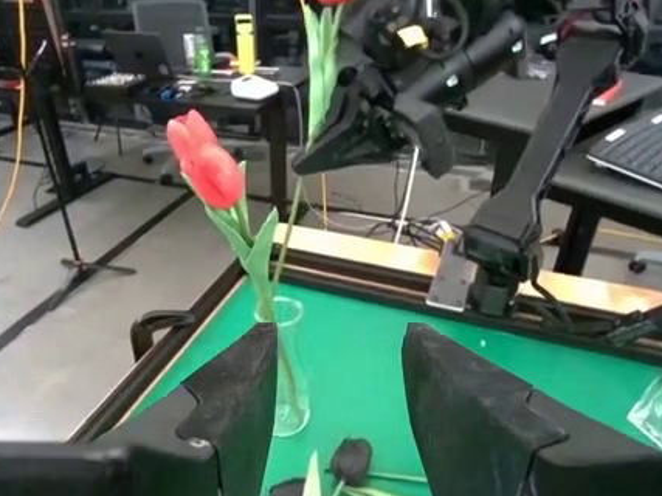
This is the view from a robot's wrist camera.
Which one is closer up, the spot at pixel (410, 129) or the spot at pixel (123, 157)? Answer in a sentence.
That would be the spot at pixel (410, 129).
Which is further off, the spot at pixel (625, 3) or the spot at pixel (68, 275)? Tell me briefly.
The spot at pixel (68, 275), by depth.
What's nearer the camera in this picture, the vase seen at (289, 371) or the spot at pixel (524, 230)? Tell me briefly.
the vase seen at (289, 371)
